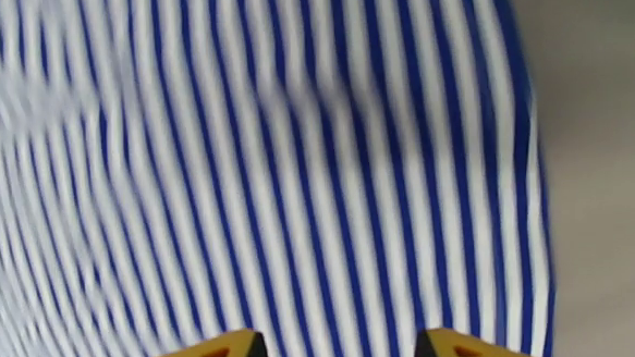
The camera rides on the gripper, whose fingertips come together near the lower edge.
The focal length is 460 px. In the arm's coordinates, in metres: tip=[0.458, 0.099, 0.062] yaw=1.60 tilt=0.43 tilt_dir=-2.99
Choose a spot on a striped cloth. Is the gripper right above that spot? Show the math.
Striped cloth: at (275, 113)
Going straight down, the gripper lands at: (367, 272)
Error right in the image ≈ -0.028 m
Error up in the image ≈ 0.049 m
Image right, in the arm's axes = (cos(yaw), sin(yaw)) = (cos(1.60), sin(1.60)) = (-0.029, 1.000)
Image up, in the arm's axes = (-sin(yaw), cos(yaw)) = (-1.000, -0.029)
Move = error right · image right + error up · image up = -0.028 · (-0.029, 1.000) + 0.049 · (-1.000, -0.029) = (-0.048, -0.029) m
Goal = tip + move = (0.458, 0.099) + (-0.048, -0.029) = (0.410, 0.070) m
Length of the move = √((-0.048)² + (-0.029)²) = 0.056 m
Lined up (within 0.02 m)? 0.056 ≥ 0.02, so no
